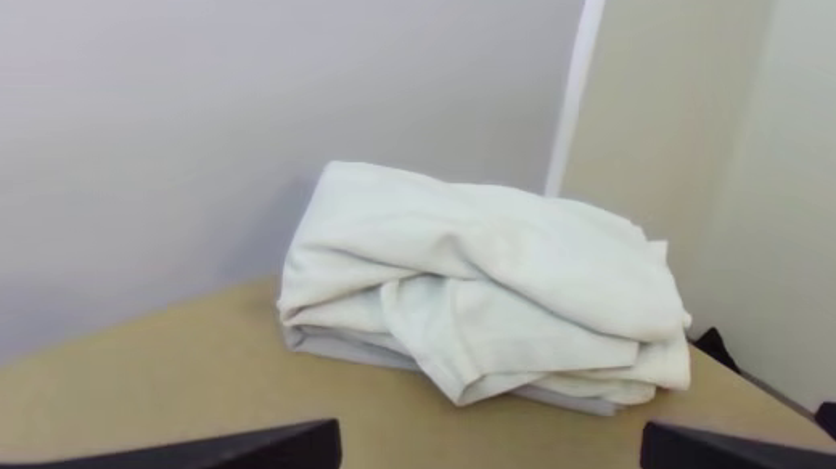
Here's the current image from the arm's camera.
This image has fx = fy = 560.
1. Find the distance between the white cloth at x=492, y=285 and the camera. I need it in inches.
15.2 inches
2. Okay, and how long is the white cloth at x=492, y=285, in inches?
11.4 inches
